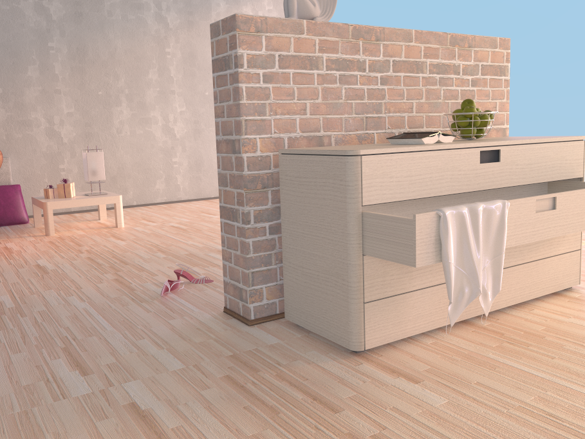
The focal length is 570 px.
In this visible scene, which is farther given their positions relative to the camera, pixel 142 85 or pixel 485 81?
pixel 142 85

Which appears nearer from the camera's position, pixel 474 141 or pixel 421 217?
pixel 421 217

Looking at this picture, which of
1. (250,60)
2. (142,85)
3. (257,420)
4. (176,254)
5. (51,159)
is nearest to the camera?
(257,420)

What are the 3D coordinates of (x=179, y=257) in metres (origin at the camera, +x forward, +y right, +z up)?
(3.15, -0.62, -0.21)

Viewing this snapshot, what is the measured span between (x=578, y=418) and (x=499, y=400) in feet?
0.58

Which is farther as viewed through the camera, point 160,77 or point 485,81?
point 160,77

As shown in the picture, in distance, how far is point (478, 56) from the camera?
8.19ft

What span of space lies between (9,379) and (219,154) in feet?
3.20

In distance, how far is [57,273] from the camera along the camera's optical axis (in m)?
2.89

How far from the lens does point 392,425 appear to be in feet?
4.29

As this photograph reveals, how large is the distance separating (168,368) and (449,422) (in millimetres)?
803

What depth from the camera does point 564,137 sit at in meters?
2.13

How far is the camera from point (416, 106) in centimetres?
233

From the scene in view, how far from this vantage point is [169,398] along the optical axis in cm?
148

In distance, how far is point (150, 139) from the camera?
5.46 m

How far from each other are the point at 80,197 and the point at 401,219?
3.23 metres

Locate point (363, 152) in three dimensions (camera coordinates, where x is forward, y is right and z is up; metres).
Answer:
(1.62, 0.20, 0.19)

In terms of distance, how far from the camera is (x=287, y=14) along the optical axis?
6.77 feet

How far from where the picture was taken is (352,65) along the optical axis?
2.13 m

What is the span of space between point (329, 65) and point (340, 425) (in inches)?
50.4

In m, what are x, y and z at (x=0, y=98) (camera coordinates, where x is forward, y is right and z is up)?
(4.73, -2.43, 1.00)

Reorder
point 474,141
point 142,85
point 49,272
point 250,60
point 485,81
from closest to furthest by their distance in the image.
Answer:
point 250,60
point 474,141
point 485,81
point 49,272
point 142,85

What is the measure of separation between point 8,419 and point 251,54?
1.28 metres
